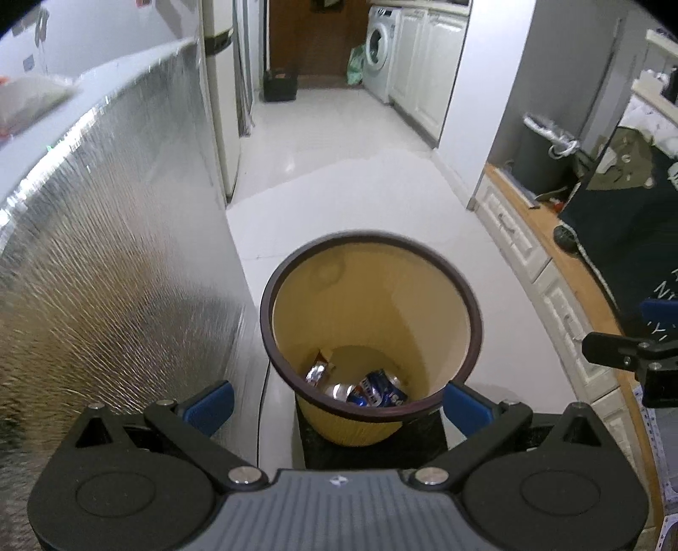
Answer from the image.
Depth order question: does the point at <135, 139> come after the blue drink can located at <379, 392> going away from the camera? (Y/N)
N
Depth order question: does the silver wrapper located at <317, 373> come after the point at <134, 199> going away from the camera? (Y/N)
Y
Depth order question: does the point at <284, 121> come after the silver foil-covered panel located at <106, 276> going away from the camera? (Y/N)
Y
Depth order question: does the point at <374, 209> come after the point at <388, 353> going away from the camera? (Y/N)
Y
Depth order question: does the point at <371, 329> come after the point at <476, 224> going away from the camera? (Y/N)
N
what is distance between the silver foil-covered panel located at <106, 276> and the blue drink can located at <379, 392>
In inches, please. Round it.
17 inches
